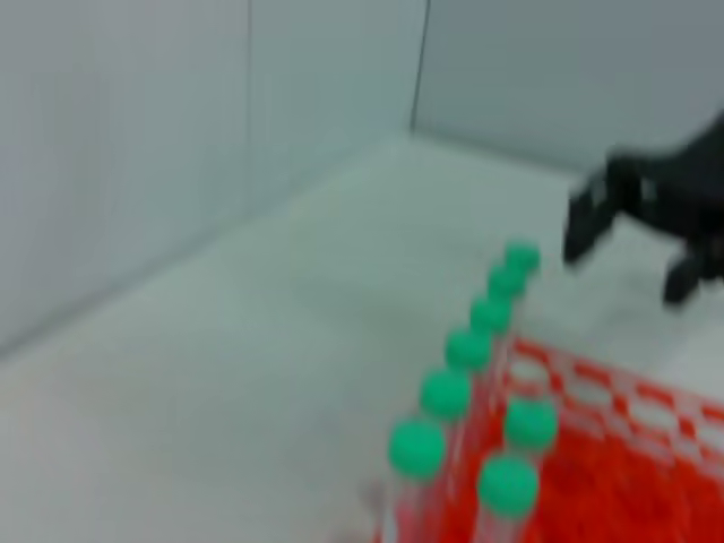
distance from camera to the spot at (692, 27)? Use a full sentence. From the lens, the spot at (692, 27) is about 766 mm away.
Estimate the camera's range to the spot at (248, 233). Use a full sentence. From the lens, the spot at (248, 233) is about 587 mm away.
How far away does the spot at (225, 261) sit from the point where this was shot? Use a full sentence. From where the picture was taken, the spot at (225, 261) is about 541 mm away.
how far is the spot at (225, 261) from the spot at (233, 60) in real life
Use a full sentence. The actual distance between the spot at (233, 60) and the spot at (225, 261) is close to 174 mm.
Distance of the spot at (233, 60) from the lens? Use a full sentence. Seen from the camera, the spot at (233, 60) lies at a depth of 580 mm.
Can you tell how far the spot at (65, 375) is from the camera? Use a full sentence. The camera sees the spot at (65, 375) at a depth of 411 mm.
